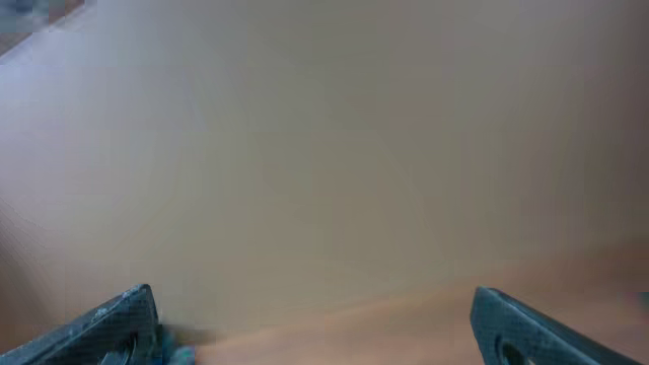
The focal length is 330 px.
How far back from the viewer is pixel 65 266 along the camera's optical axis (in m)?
0.765

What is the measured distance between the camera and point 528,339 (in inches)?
2.83

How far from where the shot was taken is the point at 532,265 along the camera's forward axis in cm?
57.3

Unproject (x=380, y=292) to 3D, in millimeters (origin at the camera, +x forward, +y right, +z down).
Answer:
(643, 116, 218)

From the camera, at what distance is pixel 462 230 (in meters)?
0.579

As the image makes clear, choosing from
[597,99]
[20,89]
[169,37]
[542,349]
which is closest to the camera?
[542,349]

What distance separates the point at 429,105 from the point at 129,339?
1.726 feet

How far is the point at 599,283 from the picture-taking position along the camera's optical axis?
18.67 inches

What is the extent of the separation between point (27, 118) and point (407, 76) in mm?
746

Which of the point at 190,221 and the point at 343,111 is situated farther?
the point at 190,221

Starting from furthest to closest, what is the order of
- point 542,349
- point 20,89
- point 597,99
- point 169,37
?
point 20,89 > point 169,37 > point 597,99 > point 542,349

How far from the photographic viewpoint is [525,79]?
1.630ft

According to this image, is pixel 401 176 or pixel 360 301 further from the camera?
pixel 360 301

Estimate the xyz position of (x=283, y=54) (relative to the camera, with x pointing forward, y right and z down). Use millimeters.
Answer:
(542, -63, -210)

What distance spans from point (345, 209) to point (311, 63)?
26.1 cm

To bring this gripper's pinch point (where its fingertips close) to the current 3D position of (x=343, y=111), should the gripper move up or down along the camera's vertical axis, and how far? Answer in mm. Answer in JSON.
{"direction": "up", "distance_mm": 153}

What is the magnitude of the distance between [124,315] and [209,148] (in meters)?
0.567

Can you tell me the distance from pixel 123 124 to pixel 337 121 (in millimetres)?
413

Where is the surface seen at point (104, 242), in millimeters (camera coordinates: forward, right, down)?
(722, -479, 136)

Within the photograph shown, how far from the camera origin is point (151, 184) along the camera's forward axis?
0.658m

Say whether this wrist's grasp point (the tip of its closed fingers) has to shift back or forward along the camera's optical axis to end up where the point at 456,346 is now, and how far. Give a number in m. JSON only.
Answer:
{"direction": "forward", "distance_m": 0.372}

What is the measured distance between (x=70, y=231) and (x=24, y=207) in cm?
11.7

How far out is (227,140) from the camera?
0.603 meters

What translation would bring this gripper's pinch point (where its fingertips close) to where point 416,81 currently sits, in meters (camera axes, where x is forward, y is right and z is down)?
(0.429, 0.151, -0.194)

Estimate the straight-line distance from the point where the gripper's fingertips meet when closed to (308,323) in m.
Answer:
0.645

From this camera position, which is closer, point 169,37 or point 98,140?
point 169,37

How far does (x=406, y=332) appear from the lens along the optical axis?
54.0cm
